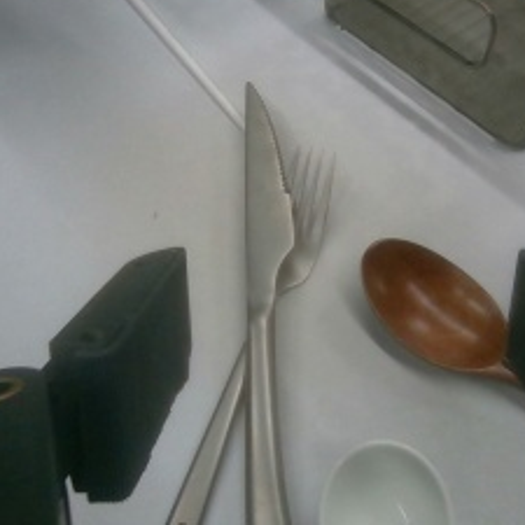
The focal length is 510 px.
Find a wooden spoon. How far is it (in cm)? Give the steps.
Location: (432, 304)
Edges: (408, 351), (471, 278)
Size in the image = sqrt((471 - 408)**2 + (351 - 278)**2) = 96 px
Real size ~ 3.9 cm
Depth = focal length * real size / size in the image = 510 * 3.9 / 96 = 20.7 cm
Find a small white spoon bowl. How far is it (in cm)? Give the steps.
Location: (386, 491)
Edges: (327, 483), (442, 483)
Size in the image = 442 - 327 = 115 px
Real size ~ 3.6 cm
Depth = focal length * real size / size in the image = 510 * 3.6 / 115 = 16.0 cm
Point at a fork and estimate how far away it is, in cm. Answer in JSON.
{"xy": [306, 213], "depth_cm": 23.6}
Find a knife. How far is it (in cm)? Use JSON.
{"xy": [262, 255], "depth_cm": 21.0}
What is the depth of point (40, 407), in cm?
6.2
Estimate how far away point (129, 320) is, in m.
0.074
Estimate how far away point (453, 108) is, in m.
0.267
